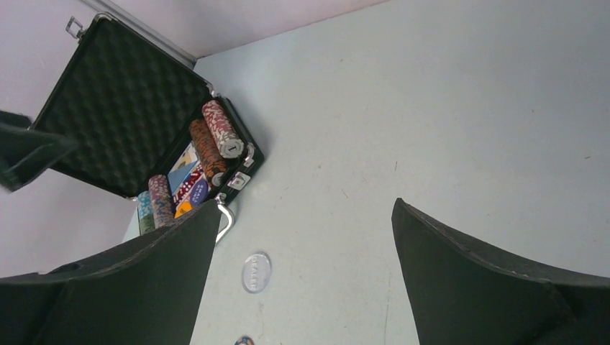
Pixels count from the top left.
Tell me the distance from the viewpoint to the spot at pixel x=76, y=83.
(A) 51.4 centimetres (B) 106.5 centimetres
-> A
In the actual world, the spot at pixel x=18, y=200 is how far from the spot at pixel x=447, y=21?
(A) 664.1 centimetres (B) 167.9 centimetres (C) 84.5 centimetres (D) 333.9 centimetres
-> C
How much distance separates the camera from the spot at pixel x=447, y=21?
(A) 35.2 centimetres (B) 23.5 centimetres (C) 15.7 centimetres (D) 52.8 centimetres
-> A
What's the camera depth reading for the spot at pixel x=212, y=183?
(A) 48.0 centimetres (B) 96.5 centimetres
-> A
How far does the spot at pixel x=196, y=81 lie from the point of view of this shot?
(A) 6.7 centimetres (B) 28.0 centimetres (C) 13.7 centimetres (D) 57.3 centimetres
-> D
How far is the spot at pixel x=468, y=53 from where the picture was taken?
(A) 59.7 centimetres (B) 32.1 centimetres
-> B
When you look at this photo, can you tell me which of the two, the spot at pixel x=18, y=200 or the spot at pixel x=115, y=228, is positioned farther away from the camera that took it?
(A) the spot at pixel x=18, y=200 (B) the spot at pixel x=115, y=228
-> B
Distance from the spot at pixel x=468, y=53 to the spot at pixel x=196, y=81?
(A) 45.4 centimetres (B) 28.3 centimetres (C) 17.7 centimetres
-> A
